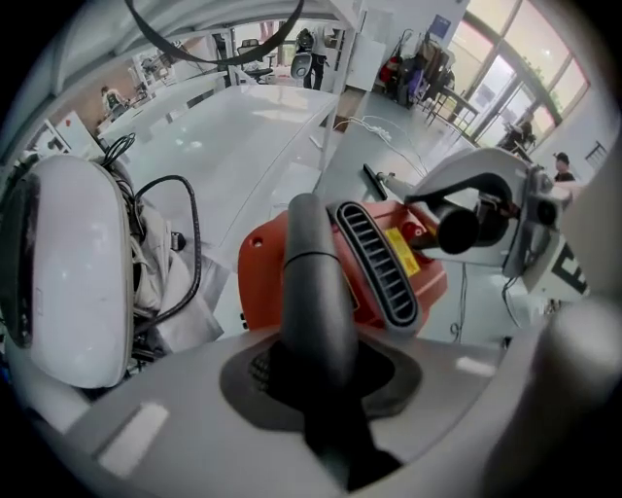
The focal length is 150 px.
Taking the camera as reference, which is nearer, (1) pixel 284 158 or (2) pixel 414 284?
(2) pixel 414 284

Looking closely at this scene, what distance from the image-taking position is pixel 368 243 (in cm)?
10.3

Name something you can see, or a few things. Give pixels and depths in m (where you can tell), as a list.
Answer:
- black ribbed grille (374, 264): 0.099 m
- dark grey tube (316, 283)

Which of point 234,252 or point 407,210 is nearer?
point 407,210

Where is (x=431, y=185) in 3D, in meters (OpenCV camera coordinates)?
(0.093, -0.050, 0.091)

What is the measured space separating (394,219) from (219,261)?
0.822 feet

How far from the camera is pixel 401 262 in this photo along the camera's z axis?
15.0 centimetres

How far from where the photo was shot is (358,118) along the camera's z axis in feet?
4.03

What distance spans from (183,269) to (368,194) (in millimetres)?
864

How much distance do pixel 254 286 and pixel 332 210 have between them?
91mm

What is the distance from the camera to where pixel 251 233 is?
0.14 metres

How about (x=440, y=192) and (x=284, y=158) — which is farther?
(x=284, y=158)

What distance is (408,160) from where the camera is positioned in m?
1.02

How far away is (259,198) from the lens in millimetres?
258

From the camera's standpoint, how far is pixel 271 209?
2.518ft

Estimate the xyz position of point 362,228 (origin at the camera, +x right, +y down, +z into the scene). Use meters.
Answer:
(0.038, -0.016, 0.110)

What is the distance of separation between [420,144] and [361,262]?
2030 mm

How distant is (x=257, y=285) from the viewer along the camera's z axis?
4.60 inches
